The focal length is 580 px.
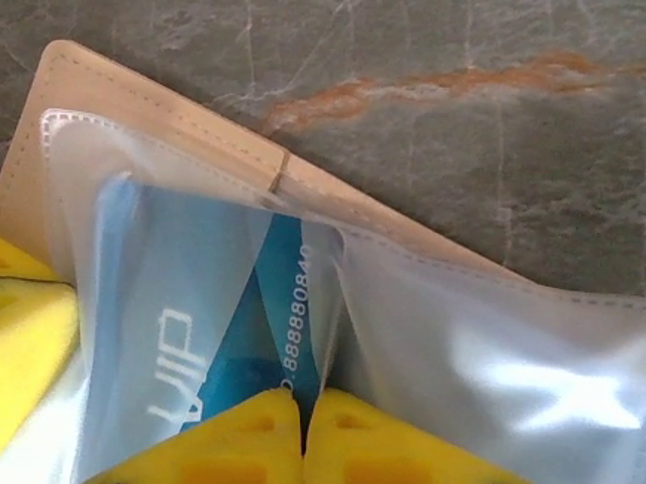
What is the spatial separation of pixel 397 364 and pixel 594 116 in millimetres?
44

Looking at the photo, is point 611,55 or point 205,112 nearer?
point 611,55

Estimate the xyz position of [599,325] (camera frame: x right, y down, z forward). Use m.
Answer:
(0.035, 0.010, 0.074)

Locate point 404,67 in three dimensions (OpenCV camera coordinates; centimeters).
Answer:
(1.3, -2.7, 9.0)

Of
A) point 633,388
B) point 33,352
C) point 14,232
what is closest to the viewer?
point 633,388

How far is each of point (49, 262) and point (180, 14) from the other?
5.9cm

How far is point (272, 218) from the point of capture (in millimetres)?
94

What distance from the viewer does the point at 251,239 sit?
96 mm

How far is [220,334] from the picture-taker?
0.10m

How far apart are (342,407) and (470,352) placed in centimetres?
2.0

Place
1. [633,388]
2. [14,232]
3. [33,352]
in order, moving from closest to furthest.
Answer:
[633,388] < [33,352] < [14,232]

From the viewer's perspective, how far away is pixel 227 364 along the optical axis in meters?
0.10

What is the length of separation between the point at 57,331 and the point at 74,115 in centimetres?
4.2

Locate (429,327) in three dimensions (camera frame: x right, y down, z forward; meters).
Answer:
(0.015, 0.012, 0.082)

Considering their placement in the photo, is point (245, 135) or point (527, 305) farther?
point (245, 135)

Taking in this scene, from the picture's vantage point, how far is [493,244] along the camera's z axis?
87 millimetres

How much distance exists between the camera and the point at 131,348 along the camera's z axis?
10.8 centimetres

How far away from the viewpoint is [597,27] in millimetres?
79

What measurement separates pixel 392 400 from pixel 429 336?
11 mm

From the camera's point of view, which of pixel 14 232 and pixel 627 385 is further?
pixel 14 232

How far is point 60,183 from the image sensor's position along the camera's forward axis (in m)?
0.11

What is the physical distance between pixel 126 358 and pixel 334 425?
0.155 ft

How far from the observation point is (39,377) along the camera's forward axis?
0.10 metres
